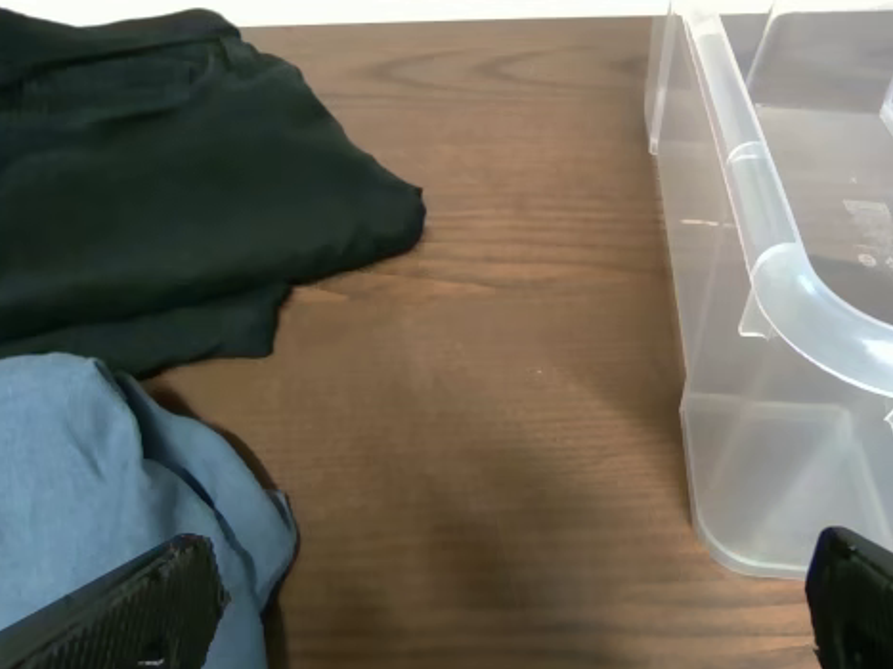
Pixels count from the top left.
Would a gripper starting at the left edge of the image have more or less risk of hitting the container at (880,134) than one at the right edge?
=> Less.
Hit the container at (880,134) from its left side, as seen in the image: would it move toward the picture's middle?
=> No.
